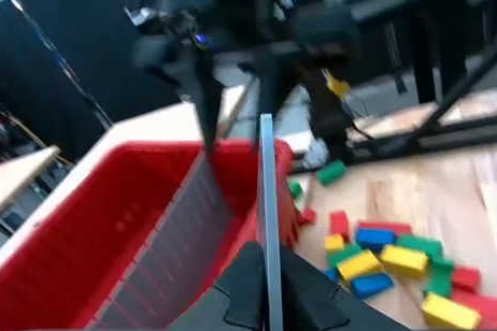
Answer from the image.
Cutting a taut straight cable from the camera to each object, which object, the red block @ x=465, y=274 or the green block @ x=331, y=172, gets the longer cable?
the green block
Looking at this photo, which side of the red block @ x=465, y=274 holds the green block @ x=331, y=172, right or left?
left
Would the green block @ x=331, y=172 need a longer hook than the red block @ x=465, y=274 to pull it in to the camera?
yes
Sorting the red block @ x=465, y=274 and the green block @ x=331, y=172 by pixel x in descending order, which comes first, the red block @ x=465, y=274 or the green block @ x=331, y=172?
the red block
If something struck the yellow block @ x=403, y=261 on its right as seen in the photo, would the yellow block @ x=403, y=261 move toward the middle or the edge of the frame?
the middle
